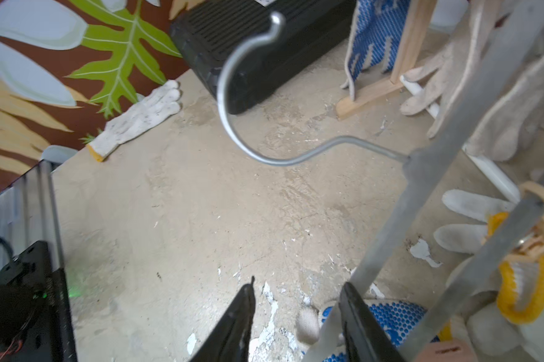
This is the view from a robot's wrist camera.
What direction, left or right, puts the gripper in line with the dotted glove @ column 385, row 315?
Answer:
right
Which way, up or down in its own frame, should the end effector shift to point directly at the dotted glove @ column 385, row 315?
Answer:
Down.
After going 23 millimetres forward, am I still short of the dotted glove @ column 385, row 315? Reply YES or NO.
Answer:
YES.
